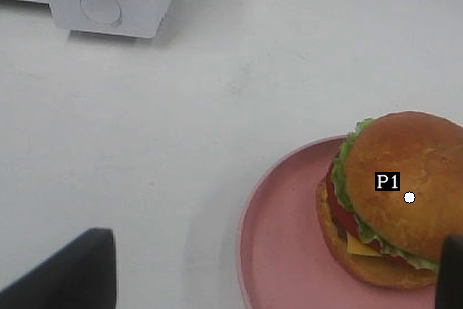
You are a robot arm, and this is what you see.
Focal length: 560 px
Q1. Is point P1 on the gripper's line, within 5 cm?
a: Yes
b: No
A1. b

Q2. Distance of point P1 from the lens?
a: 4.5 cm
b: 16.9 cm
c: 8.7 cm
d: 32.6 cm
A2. d

